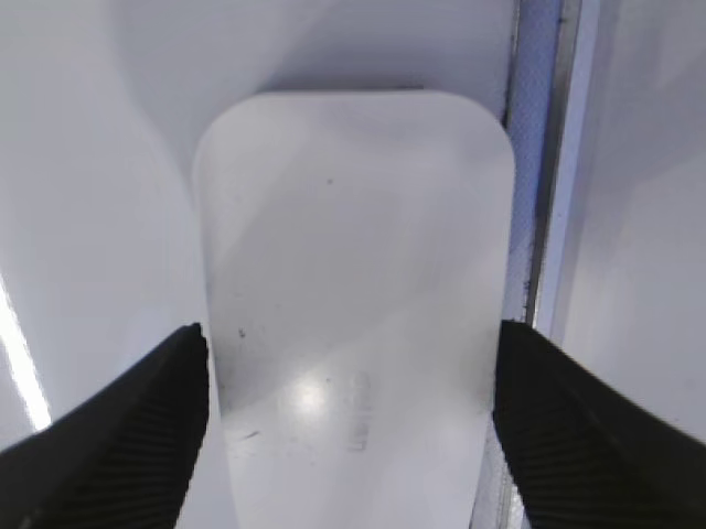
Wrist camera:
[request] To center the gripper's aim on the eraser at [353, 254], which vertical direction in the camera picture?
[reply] up
